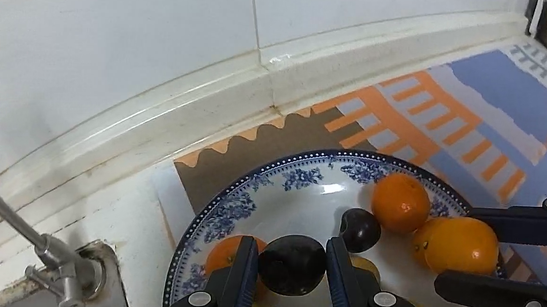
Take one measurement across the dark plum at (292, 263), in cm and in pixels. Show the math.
Physical size ≈ 2.6 cm
Edge pixels: (292, 234), (292, 295)
Apparent size = 295 - 234 = 61 px
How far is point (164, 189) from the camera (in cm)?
21.9
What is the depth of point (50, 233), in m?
0.194
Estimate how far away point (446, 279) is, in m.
0.103
